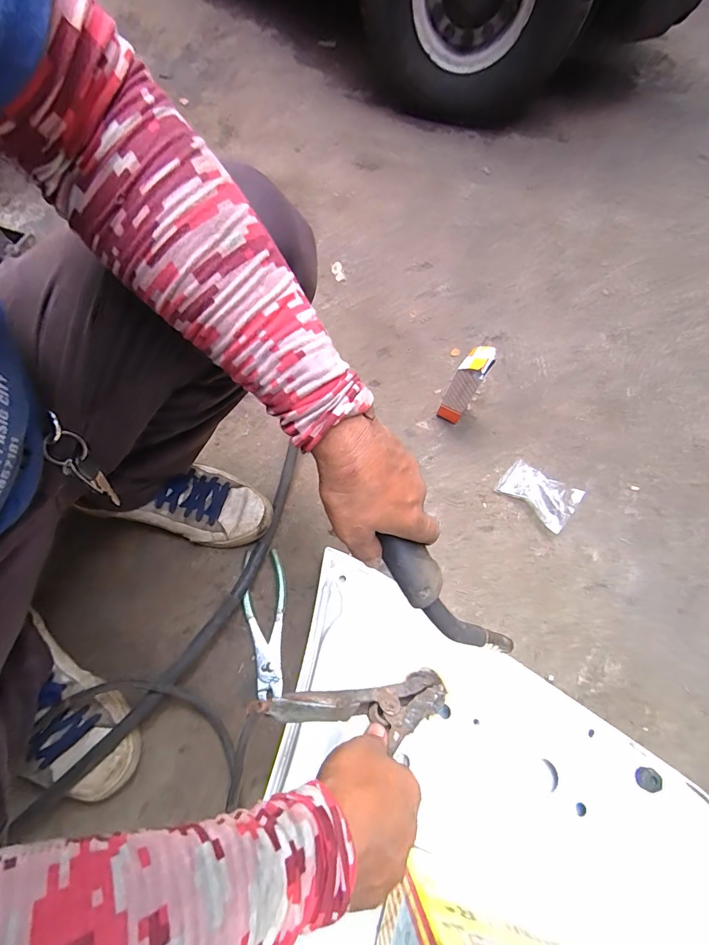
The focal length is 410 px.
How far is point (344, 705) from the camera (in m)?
0.36
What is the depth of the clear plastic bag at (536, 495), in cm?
63.1
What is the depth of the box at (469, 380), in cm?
64.3
